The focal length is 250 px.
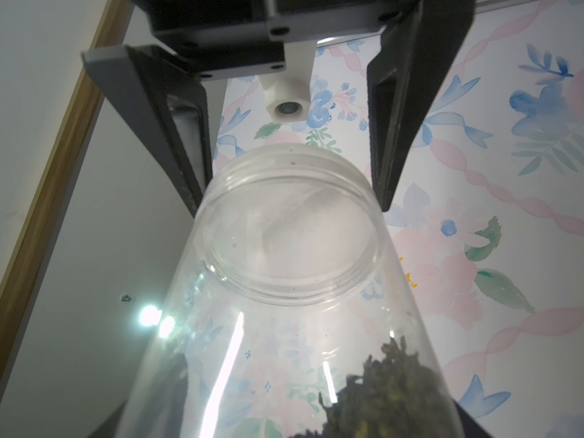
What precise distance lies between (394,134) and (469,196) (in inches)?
18.42

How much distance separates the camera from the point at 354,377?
0.06 m

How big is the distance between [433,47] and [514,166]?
0.52 m

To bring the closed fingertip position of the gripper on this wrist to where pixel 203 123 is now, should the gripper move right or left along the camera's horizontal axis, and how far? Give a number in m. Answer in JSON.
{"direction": "left", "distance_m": 0.050}

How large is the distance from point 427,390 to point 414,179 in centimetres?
49.9

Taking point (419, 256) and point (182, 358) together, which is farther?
point (419, 256)

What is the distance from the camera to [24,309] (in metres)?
1.18

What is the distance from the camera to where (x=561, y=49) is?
47.3 cm

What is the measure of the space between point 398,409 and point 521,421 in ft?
1.58

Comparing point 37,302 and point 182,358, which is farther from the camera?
point 37,302

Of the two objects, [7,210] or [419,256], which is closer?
[419,256]

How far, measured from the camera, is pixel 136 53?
8.6 centimetres

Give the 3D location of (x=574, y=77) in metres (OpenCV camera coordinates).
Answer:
(0.529, -0.248, 0.451)

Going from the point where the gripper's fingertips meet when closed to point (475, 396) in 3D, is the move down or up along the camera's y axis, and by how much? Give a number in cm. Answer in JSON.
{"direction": "down", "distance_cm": 21.5}

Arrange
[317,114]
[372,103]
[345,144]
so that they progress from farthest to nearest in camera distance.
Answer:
[317,114] > [345,144] > [372,103]

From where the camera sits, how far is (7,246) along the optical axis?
113.9 centimetres

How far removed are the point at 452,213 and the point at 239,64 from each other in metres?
0.48

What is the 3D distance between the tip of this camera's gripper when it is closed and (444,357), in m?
0.44

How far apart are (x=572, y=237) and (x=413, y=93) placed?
1.700ft

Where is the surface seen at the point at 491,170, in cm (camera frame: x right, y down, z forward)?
(38.0, -8.6, 45.8)

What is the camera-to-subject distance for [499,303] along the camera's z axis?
0.40m

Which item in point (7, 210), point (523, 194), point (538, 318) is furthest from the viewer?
point (7, 210)

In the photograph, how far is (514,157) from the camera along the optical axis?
450 mm

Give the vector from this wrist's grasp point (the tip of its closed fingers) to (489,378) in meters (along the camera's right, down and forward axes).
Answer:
(0.316, 0.188, 0.287)

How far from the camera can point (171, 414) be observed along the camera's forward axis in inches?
2.88

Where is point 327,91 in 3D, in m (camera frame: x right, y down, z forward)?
(0.092, -0.311, 0.643)

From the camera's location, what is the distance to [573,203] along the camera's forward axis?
0.40 metres
